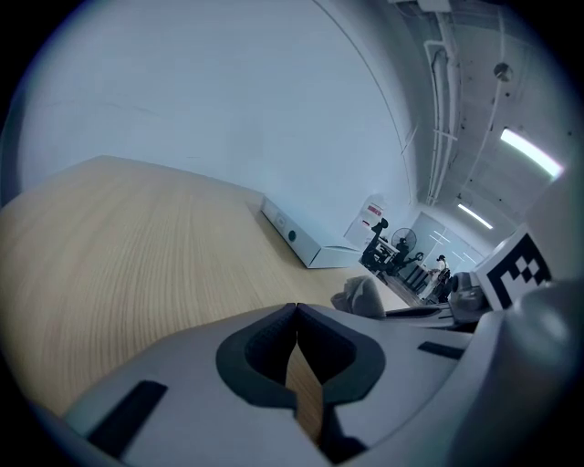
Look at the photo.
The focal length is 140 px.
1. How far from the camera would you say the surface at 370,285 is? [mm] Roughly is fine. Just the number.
137
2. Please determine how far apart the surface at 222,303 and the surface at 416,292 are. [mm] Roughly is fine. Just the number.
4941
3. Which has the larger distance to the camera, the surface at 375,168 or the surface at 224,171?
surface at 375,168
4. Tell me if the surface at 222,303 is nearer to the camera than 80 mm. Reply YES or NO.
NO
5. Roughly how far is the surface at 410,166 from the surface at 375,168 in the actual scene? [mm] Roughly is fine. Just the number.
1389
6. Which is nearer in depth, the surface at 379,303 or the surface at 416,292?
surface at 379,303
